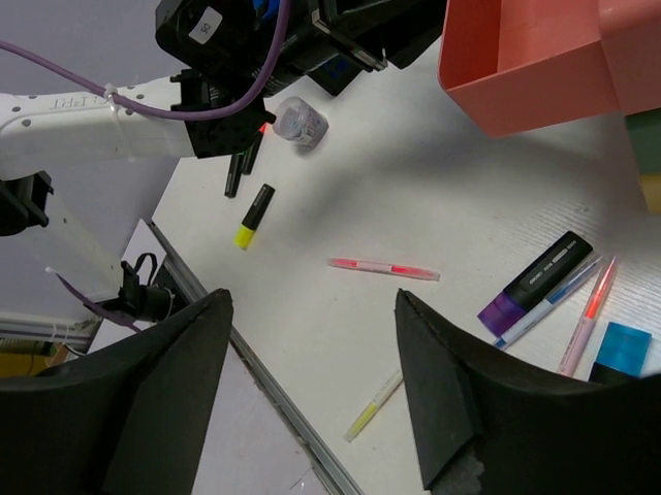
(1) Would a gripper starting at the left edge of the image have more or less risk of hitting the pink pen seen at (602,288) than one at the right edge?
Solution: Less
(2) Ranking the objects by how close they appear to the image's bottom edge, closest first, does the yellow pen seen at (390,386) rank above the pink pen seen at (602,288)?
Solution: Yes
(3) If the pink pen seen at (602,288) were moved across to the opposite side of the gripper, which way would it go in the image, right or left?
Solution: Left
